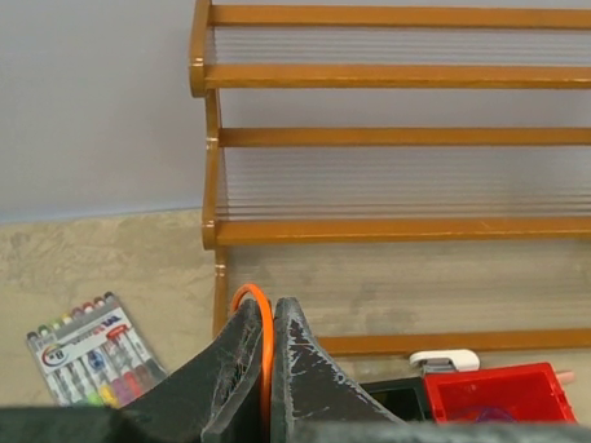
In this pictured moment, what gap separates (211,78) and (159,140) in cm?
24.1

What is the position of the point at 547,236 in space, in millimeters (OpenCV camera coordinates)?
(227, 14, 496)

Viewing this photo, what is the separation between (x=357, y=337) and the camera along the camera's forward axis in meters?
0.578

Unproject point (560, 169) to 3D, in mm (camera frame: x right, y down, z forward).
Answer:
(321, -63, 666)

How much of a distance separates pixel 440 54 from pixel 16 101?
0.419 meters

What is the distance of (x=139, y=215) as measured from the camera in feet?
2.298

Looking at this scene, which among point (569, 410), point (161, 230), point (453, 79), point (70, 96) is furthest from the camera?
point (161, 230)

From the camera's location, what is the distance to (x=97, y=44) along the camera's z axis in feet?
1.726

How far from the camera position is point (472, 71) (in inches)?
16.43

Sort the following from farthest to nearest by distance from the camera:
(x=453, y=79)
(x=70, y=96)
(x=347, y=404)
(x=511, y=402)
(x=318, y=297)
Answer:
(x=318, y=297) → (x=70, y=96) → (x=511, y=402) → (x=453, y=79) → (x=347, y=404)

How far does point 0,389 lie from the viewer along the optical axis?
1.800ft

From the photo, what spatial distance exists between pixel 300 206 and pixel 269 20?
26.3 centimetres

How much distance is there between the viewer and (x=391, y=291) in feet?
2.091

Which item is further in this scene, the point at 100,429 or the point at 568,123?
the point at 568,123

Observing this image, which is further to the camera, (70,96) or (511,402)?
(70,96)

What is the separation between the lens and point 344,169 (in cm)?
64.5

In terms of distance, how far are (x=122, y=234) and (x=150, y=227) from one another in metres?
0.034

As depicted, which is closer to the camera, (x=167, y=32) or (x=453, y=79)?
(x=453, y=79)

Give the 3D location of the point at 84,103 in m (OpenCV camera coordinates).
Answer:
(-0.219, -0.122, 0.577)

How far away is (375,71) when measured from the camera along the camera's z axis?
16.23 inches

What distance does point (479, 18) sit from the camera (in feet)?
1.546

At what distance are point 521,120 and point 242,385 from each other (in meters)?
0.629

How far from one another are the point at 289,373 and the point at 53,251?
63.5 centimetres
